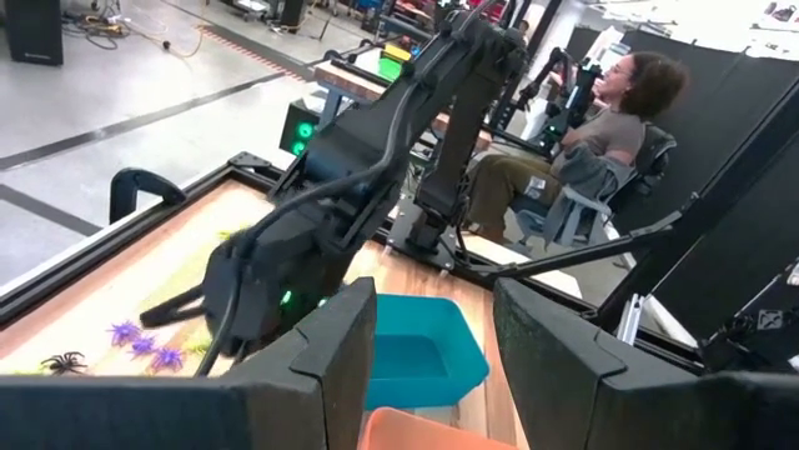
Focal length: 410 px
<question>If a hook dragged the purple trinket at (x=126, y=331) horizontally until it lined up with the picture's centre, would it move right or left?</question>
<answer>Right.</answer>
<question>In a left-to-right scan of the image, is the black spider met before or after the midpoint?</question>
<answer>Before.</answer>
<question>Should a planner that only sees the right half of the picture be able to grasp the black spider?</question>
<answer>No.</answer>
